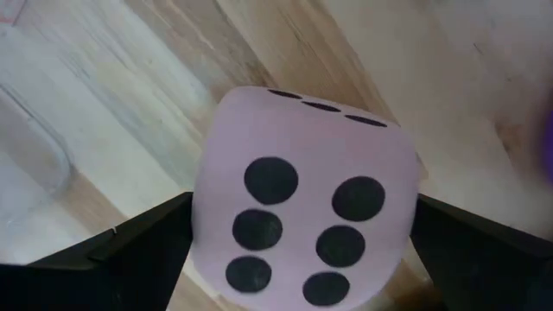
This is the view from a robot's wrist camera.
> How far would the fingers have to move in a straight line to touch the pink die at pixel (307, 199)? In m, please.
0.023
